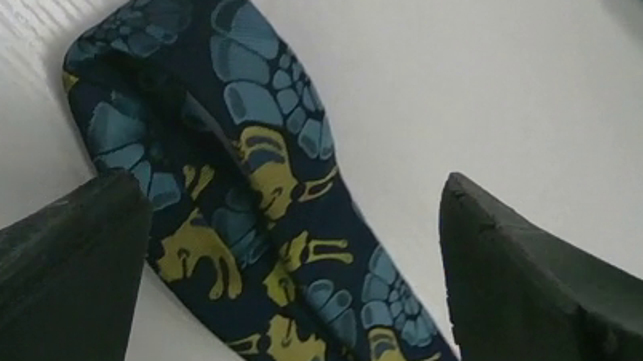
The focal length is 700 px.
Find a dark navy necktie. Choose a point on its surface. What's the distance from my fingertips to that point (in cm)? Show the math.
Where the fingertips would meet: pixel (289, 185), depth ≈ 14.9 cm
Dark navy necktie: pixel (191, 93), depth ≈ 18.4 cm
Forward = object depth − fingertip depth = 18.4 − 14.9 = 3.5 cm
Right of the fingertips ≈ -2.7 cm
Down from the fingertips ≈ -2.1 cm
Total distance = √(forward² + right² + down²) = √(3.5² + (-2.7)² + (-2.1)²) = 4.9 cm
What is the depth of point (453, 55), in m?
0.246
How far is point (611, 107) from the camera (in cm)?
28.8
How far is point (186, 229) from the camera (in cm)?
19.4
